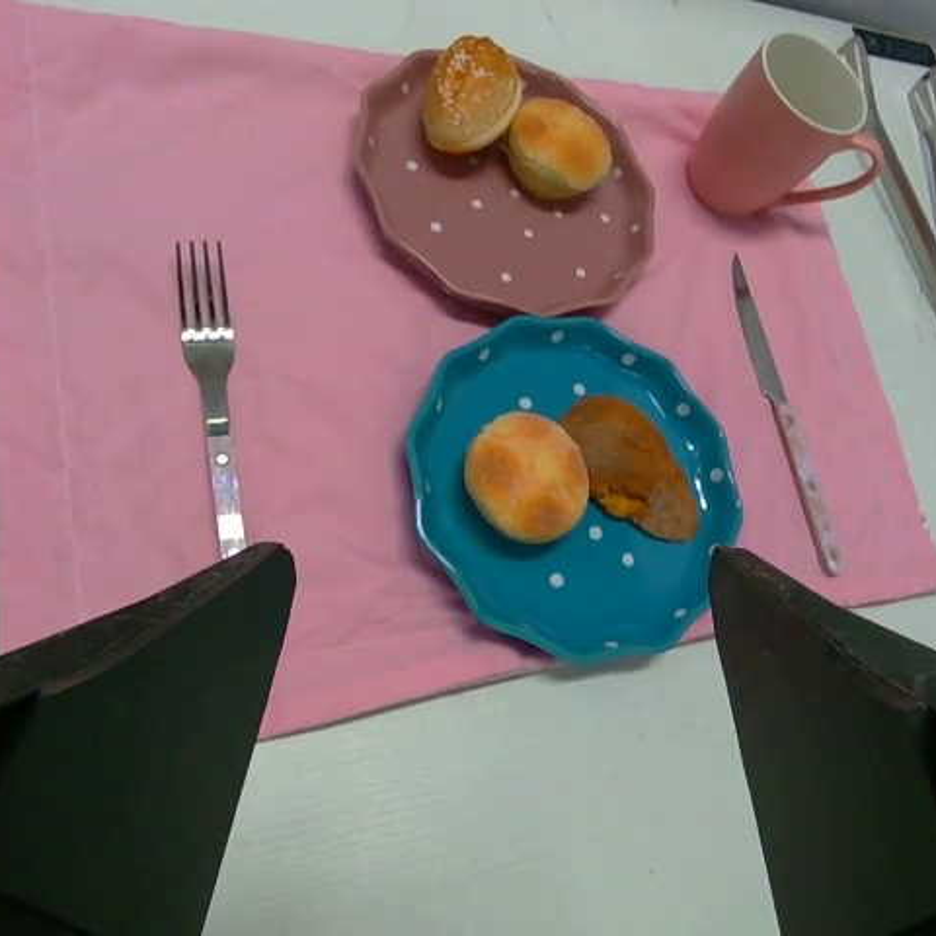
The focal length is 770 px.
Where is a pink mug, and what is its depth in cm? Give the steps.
Pixel: (798, 131)
Endpoints: (701, 137), (866, 104)
Size in the image = sqrt((866 - 701)**2 + (137 - 104)**2) = 168 px
Real size ~ 10.5 cm
Depth = focal length * real size / size in the image = 770 * 10.5 / 168 = 48.1 cm
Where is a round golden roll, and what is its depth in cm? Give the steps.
Pixel: (525, 472)
Endpoints: (488, 424), (568, 532)
Size in the image = sqrt((568 - 488)**2 + (532 - 424)**2) = 134 px
Real size ~ 6.7 cm
Depth = focal length * real size / size in the image = 770 * 6.7 / 134 = 38.5 cm
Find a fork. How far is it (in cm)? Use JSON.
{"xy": [209, 342], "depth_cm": 38.0}
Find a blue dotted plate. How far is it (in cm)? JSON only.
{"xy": [607, 593], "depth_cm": 41.0}
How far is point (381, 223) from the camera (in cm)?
42.1
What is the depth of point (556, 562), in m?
0.406
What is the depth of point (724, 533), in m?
0.438
